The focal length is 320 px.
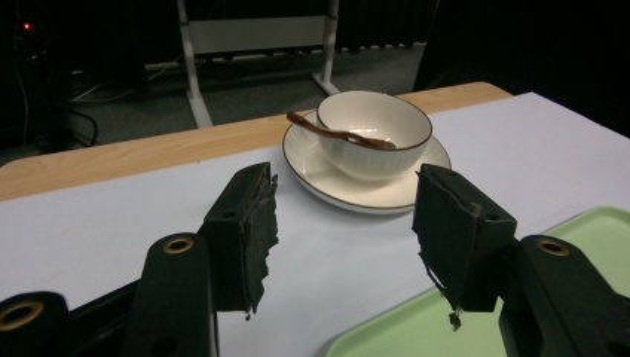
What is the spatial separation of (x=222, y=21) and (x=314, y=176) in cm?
151.5

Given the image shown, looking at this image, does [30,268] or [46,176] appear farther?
[46,176]

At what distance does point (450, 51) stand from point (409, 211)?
1382 millimetres

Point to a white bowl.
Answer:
(375,131)

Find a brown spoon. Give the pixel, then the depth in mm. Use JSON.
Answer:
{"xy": [338, 134], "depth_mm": 283}

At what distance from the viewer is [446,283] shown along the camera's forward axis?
87 millimetres

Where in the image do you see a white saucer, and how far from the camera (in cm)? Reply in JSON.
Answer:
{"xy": [349, 191], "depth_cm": 33.1}

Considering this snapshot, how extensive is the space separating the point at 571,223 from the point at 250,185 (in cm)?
36.0

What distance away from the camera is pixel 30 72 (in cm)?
111.5

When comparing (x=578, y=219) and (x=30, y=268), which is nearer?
(x=30, y=268)

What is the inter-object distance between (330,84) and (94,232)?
176.0 cm

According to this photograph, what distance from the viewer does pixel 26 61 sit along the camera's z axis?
3.555ft

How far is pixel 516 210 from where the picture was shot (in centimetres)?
34.5

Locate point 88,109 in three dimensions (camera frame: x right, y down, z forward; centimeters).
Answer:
(-110.6, -33.9, 156.0)

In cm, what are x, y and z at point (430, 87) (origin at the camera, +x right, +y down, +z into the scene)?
(56.2, -44.8, 157.2)

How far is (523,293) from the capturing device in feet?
0.22

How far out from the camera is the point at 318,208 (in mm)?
320

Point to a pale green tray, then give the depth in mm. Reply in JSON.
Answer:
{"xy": [586, 226], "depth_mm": 331}

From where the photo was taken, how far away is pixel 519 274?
0.227 feet

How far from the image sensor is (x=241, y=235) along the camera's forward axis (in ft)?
0.24

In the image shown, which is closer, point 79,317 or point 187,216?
point 79,317
